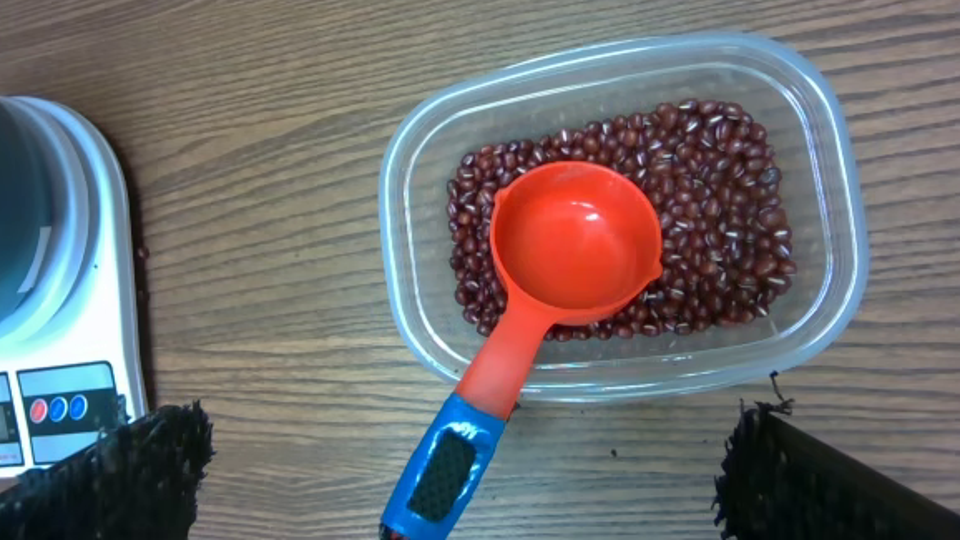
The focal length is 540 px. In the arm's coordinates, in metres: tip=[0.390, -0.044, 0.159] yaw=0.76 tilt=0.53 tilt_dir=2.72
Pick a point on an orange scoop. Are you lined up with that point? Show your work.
Orange scoop: at (573, 218)
Where the gripper would land: (532, 355)
Offset right in the image ≈ 0.012 m
Offset up in the image ≈ 0.051 m
Image right, in the arm's axes = (cos(yaw), sin(yaw)) = (cos(0.76), sin(0.76)) = (0.725, 0.689)
Image up, in the arm's axes = (-sin(yaw), cos(yaw)) = (-0.689, 0.725)
Move = offset right × image right + offset up × image up = 0.012 × (0.725, 0.689) + 0.051 × (-0.689, 0.725) = (-0.026, 0.045) m
Target = tip + move = (0.390, -0.044) + (-0.026, 0.045) = (0.364, 0.001) m
Distance to move = √((-0.026)² + 0.045²) = 0.052 m
Lined up (within 0.02 m)? 0.052 ≥ 0.02, so no
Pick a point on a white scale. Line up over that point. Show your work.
White scale: at (42, 381)
Where the gripper would land: (532, 355)
Offset right in the image ≈ -0.284 m
Offset up in the image ≈ -0.036 m
Image right, in the arm's axes = (cos(yaw), sin(yaw)) = (cos(0.76), sin(0.76)) = (0.725, 0.689)
Image up, in the arm's axes = (-sin(yaw), cos(yaw)) = (-0.689, 0.725)
Move = offset right × image right + offset up × image up = -0.284 × (0.725, 0.689) + (-0.036) × (-0.689, 0.725) = (-0.181, -0.222) m
Target = tip + move = (0.390, -0.044) + (-0.181, -0.222) = (0.209, -0.266) m
Distance to move = √((-0.181)² + (-0.222)²) = 0.286 m
Already lined up (within 0.02 m)? 0.286 ≥ 0.02, so no
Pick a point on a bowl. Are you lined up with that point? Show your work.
Bowl: at (570, 88)
Where the gripper would land: (532, 355)
Offset right in the image ≈ 0.012 m
Offset up in the image ≈ 0.096 m
Image right, in the arm's axes = (cos(yaw), sin(yaw)) = (cos(0.76), sin(0.76)) = (0.725, 0.689)
Image up, in the arm's axes = (-sin(yaw), cos(yaw)) = (-0.689, 0.725)
Move = offset right × image right + offset up × image up = 0.012 × (0.725, 0.689) + 0.096 × (-0.689, 0.725) = (-0.057, 0.078) m
Target = tip + move = (0.390, -0.044) + (-0.057, 0.078) = (0.333, 0.034) m
Distance to move = √((-0.057)² + 0.078²) = 0.097 m
Lined up (within 0.02 m)? 0.097 ≥ 0.02, so no
